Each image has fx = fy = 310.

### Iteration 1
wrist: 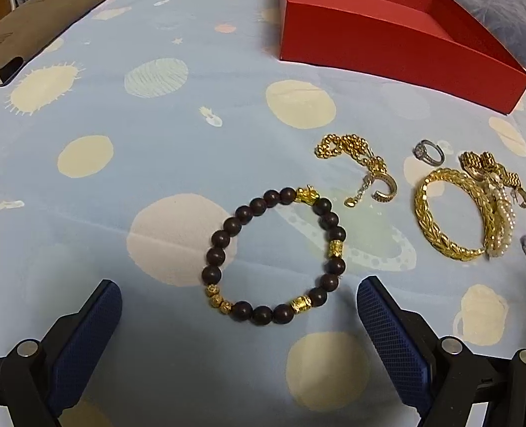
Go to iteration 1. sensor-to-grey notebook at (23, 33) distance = 20.7 centimetres
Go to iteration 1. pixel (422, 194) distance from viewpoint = 15.3 centimetres

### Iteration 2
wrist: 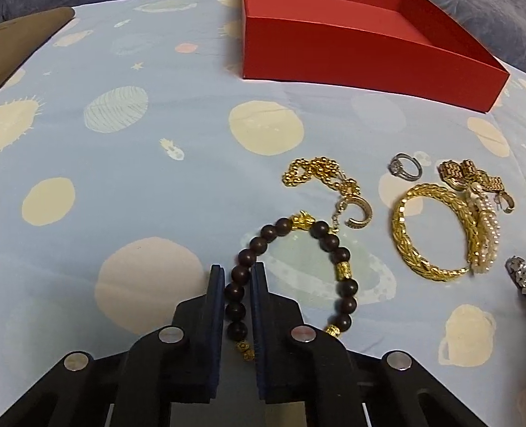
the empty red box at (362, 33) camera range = 17.7 centimetres
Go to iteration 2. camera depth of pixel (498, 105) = 24.6 centimetres
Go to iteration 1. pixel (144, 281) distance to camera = 12.0 centimetres
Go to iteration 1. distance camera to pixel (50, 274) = 11.4 centimetres
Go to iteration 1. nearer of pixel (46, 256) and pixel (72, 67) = pixel (46, 256)
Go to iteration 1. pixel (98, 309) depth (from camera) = 9.1 centimetres
